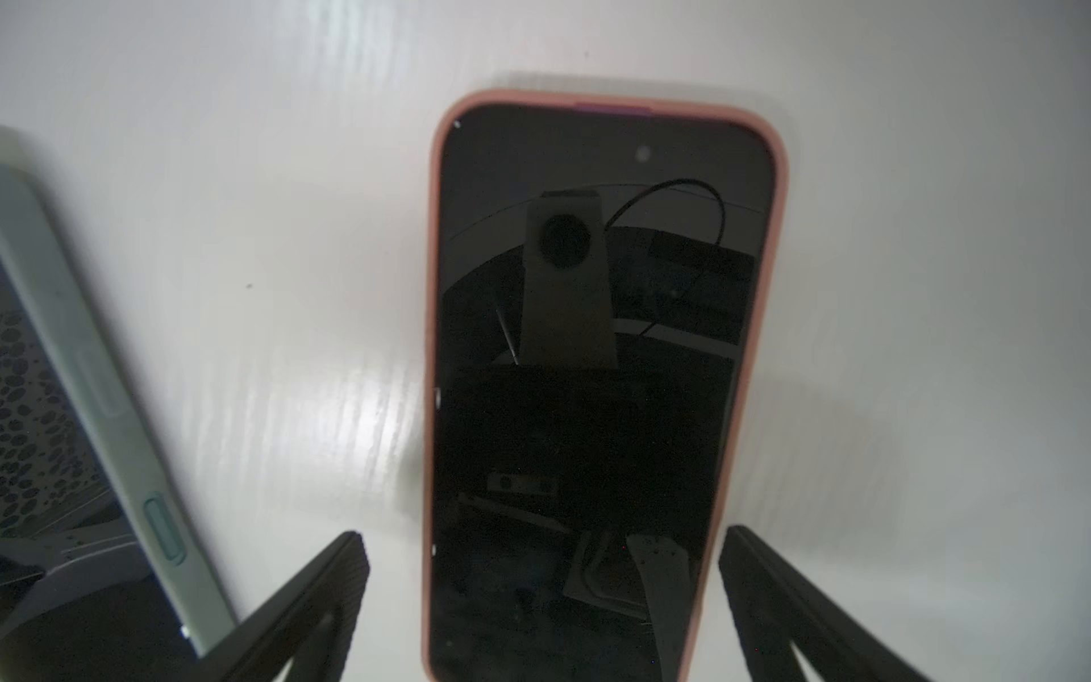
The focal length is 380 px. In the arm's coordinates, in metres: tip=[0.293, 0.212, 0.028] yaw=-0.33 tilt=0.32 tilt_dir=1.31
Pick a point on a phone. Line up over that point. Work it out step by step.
Phone: pixel (604, 216)
Where the gripper would land: (543, 537)
Error right in the picture: about 0.012 m
Error up in the picture: about 0.076 m
Picture right, in the arm's axes = (cos(yaw), sin(yaw)) = (cos(-0.33), sin(-0.33)) = (0.946, -0.324)
Picture up, in the arm's axes = (-sin(yaw), cos(yaw)) = (0.324, 0.946)
Move = error right * picture right + error up * picture up = 0.012 * (0.946, -0.324) + 0.076 * (0.324, 0.946) = (0.036, 0.068) m
Target = tip + move = (0.293, 0.212) + (0.036, 0.068) = (0.329, 0.280) m
Distance to move = sqrt(0.036^2 + 0.068^2) = 0.077 m
Lined up before moving (within 0.02 m)? 0.077 >= 0.02, so no
